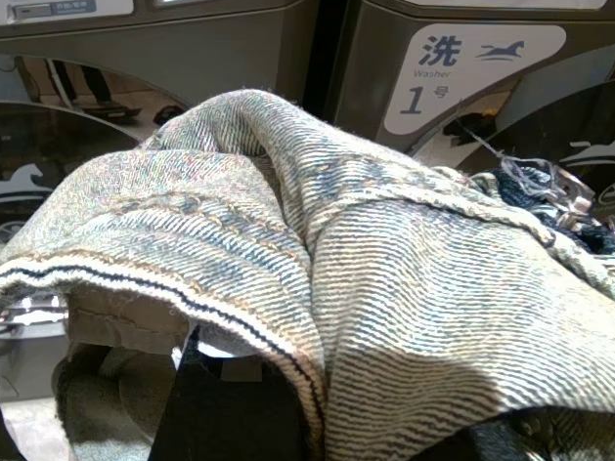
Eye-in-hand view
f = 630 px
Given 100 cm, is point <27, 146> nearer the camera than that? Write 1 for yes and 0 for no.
1
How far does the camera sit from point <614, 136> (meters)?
0.773 m.
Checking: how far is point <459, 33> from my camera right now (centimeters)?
57.9 cm.
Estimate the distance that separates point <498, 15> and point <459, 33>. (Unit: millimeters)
36 mm.
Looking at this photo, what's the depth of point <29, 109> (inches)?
22.6 in.
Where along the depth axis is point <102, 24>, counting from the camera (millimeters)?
503 mm.
